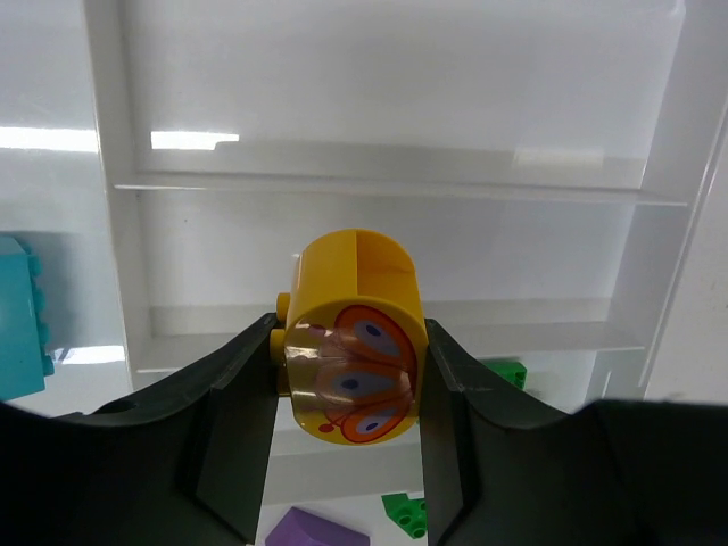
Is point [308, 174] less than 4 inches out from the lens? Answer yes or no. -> no
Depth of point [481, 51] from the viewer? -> 8.0 inches
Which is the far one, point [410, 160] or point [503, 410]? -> point [410, 160]
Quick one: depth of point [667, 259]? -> 9.1 inches
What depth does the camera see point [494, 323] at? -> 10.1 inches
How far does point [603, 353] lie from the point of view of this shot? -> 10.8 inches
